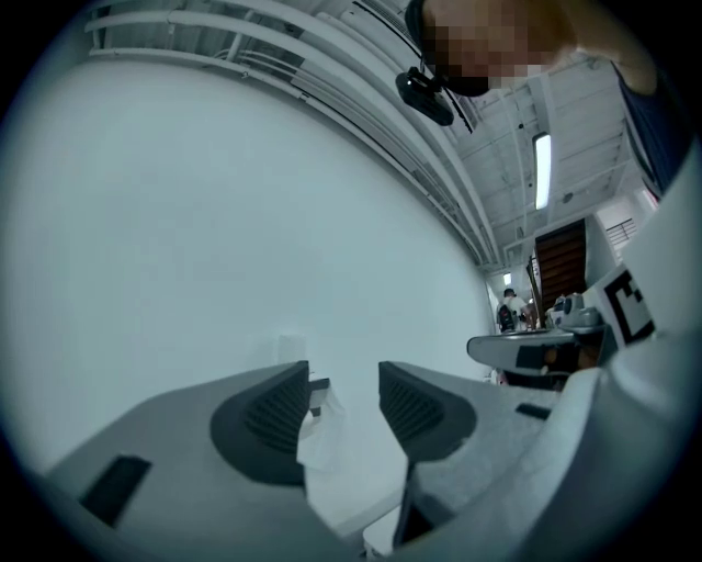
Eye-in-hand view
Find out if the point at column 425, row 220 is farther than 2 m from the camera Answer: no
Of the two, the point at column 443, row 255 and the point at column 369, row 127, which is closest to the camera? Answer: the point at column 369, row 127
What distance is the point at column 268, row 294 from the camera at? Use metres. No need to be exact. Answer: about 0.4 m
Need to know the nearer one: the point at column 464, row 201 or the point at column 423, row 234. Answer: the point at column 423, row 234
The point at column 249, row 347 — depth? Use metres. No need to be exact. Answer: about 0.3 m
